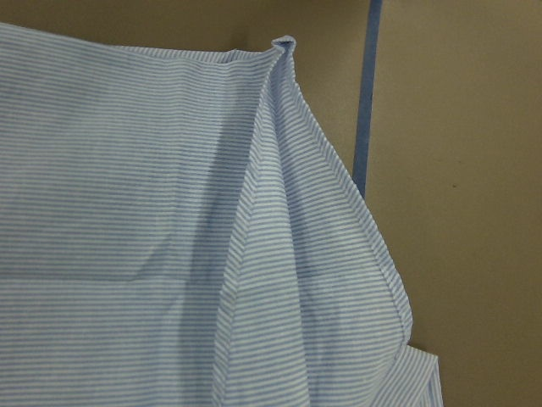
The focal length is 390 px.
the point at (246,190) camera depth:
0.193 metres
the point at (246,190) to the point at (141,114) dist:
0.088 metres
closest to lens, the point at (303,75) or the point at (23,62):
the point at (23,62)
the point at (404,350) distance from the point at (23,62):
0.272 metres
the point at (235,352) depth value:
0.178 metres
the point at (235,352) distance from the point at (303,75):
0.187 metres
